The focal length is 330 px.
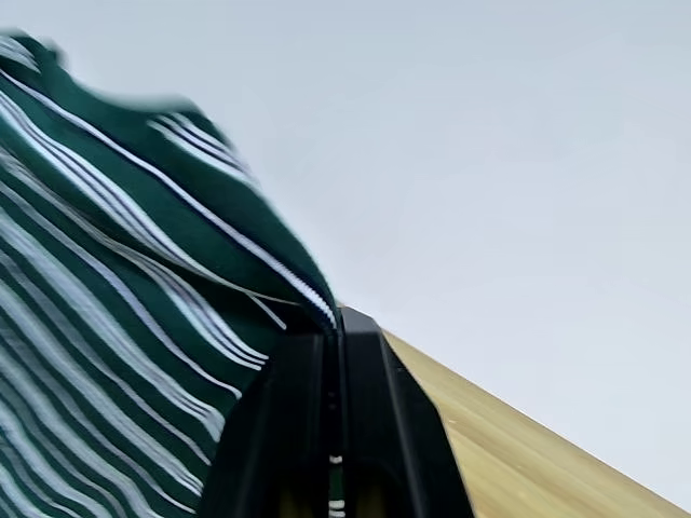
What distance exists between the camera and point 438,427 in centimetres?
6.4

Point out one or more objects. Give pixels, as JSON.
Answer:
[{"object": "T-shirt", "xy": [108, 303]}]

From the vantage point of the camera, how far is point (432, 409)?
0.215 ft

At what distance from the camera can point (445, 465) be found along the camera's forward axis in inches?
2.33

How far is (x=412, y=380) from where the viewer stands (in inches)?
2.70
